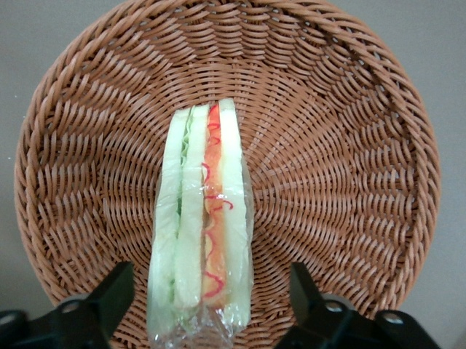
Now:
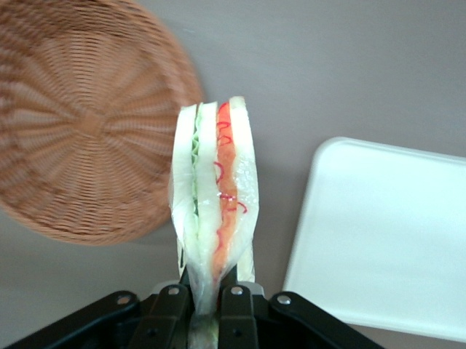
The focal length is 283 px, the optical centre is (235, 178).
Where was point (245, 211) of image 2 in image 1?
moved
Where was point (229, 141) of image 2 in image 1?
moved
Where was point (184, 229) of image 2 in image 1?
moved
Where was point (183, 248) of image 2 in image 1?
moved
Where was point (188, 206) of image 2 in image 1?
moved
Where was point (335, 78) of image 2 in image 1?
out of view
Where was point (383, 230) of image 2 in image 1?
out of view
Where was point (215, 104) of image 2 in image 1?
moved
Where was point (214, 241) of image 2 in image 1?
moved
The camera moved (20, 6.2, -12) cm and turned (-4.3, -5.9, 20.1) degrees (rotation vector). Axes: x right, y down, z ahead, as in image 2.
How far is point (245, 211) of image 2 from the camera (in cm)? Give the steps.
Match in image 1: it moved, so can't triangulate
Depth ≈ 14.8 cm
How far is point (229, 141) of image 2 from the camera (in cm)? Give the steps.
Match in image 1: it moved, so can't triangulate
Depth ≈ 17.2 cm
